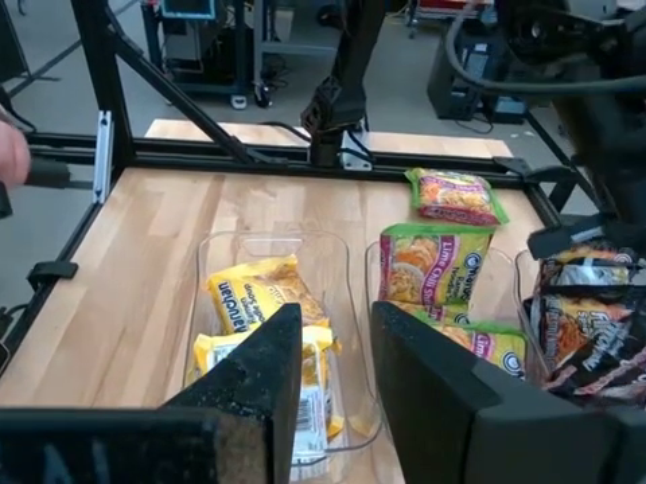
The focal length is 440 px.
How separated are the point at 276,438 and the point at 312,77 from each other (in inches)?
136.65

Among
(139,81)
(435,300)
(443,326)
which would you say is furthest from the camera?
(139,81)

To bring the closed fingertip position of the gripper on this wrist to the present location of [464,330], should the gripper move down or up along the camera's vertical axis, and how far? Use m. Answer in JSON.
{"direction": "down", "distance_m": 0.071}

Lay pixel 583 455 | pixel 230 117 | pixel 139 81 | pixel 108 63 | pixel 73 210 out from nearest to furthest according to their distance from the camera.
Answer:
pixel 583 455, pixel 108 63, pixel 73 210, pixel 230 117, pixel 139 81

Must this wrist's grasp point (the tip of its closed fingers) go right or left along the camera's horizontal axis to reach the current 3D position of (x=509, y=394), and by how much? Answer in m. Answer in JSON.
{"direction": "right", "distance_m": 0.023}

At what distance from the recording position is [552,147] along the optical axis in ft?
8.883

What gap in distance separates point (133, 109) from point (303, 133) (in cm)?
221.8

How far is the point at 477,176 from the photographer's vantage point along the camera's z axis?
776 mm

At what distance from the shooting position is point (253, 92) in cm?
289.4

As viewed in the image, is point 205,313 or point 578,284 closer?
point 578,284

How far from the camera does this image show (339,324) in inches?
21.28

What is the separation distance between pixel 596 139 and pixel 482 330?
0.206 metres

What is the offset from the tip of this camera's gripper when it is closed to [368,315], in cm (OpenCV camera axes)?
(5.3, 7.4, 44.7)

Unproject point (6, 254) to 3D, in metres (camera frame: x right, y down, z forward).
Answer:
(-1.295, 0.052, 1.667)

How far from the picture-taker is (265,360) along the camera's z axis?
0.071m

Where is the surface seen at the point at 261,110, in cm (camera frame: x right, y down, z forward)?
(-40.2, -85.2, 279.4)

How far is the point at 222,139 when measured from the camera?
2.397 feet

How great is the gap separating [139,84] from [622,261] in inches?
124.09

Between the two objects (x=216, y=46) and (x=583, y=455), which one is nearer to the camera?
(x=583, y=455)

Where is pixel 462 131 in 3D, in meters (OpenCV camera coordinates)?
(0.877, -0.706, 2.815)

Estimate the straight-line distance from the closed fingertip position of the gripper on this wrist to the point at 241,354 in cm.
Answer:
3.9

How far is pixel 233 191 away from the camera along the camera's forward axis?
73.1 centimetres

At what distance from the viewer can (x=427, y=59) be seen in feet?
12.228

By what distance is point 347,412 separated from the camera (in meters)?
0.455

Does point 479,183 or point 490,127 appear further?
point 490,127

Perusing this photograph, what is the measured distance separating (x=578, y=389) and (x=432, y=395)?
0.429m

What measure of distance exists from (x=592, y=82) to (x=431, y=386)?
354 millimetres
